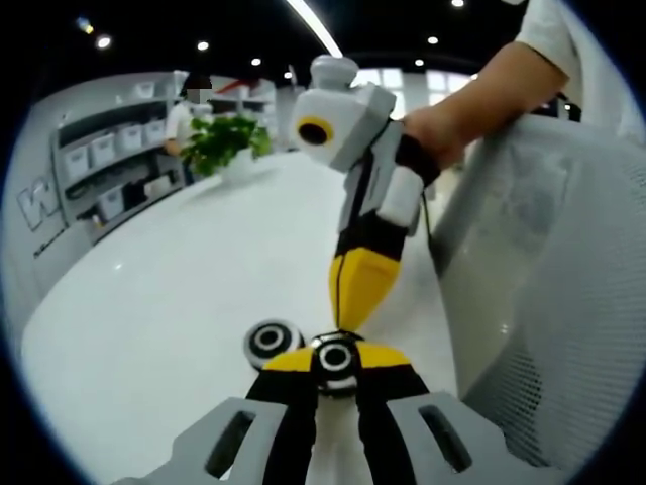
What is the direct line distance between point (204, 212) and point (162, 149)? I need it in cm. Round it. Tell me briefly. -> Roughly 242 centimetres in a straight line.
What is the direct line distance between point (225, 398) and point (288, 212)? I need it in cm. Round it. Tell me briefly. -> Roughly 33 centimetres in a straight line.
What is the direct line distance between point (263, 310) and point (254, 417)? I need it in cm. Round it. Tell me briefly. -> Roughly 14 centimetres in a straight line.
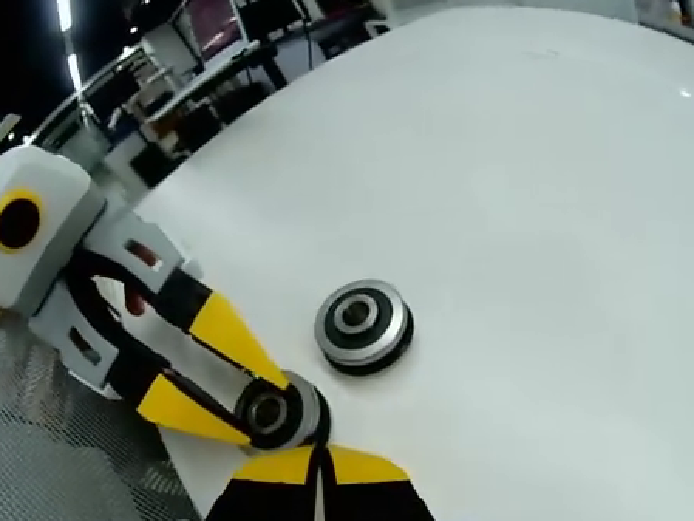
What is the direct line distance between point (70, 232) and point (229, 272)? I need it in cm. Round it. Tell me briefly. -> Roughly 13 centimetres in a straight line.
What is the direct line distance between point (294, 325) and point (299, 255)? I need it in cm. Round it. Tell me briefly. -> Roughly 6 centimetres in a straight line.
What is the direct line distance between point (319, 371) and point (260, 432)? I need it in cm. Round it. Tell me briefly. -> Roughly 4 centimetres in a straight line.
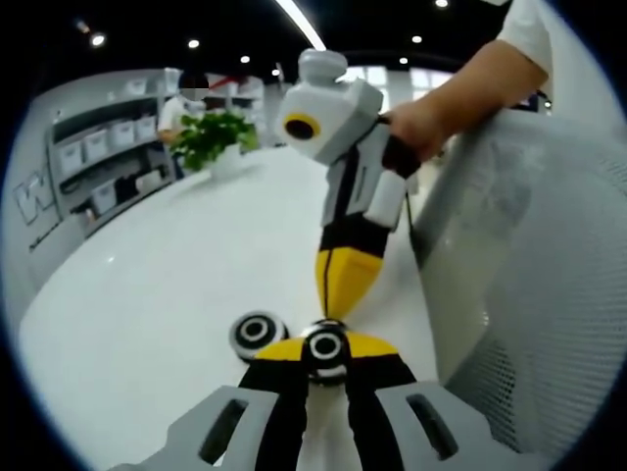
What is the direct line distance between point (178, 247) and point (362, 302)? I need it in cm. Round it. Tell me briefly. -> Roughly 31 centimetres in a straight line.
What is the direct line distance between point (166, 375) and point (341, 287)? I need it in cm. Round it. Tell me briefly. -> Roughly 17 centimetres in a straight line.
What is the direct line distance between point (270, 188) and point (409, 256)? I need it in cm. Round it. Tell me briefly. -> Roughly 39 centimetres in a straight line.
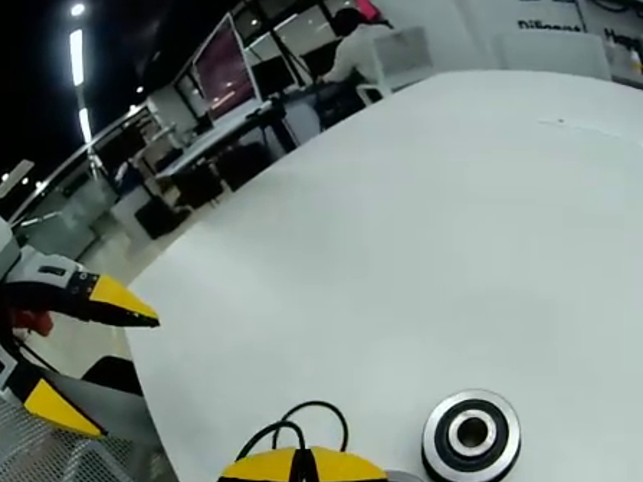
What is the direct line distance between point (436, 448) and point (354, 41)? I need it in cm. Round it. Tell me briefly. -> Roughly 200 centimetres in a straight line.
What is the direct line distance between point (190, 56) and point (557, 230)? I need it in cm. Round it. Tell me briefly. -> Roughly 545 centimetres in a straight line.
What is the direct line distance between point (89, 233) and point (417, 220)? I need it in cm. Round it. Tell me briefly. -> Roughly 534 centimetres in a straight line.
